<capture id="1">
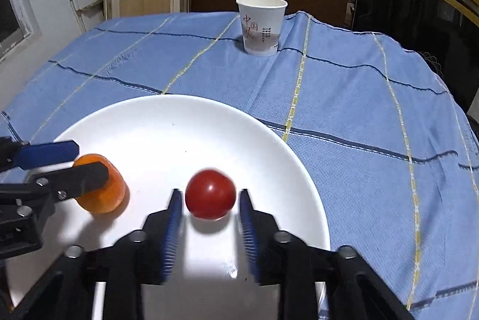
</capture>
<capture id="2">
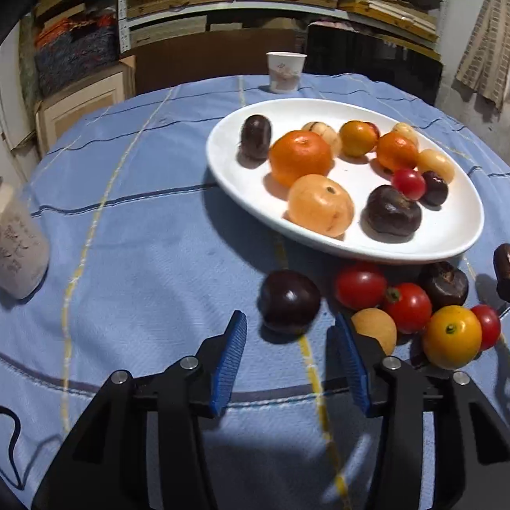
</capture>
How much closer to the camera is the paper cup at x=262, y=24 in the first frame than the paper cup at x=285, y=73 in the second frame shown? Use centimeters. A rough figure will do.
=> 8 cm.
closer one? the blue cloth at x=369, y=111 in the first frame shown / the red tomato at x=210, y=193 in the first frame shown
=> The red tomato.
